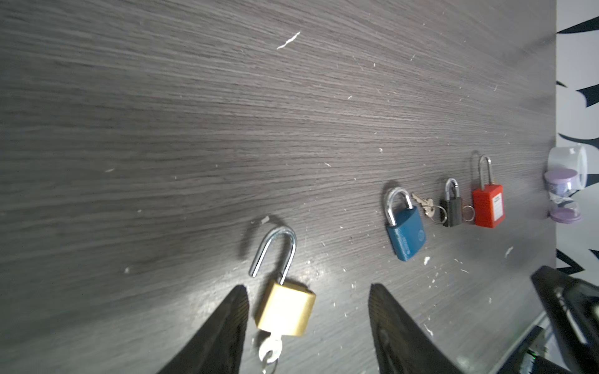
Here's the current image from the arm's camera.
Tell me which way, left or right, the TCP should go for the key at (x=270, y=351).
=> Left.
Up or down, in the image from the gripper's camera, to point the fingers at the key at (x=270, y=351)?
=> Down.
Compute the depth of the key at (x=270, y=351) in camera coordinates.
=> 14.1 cm.
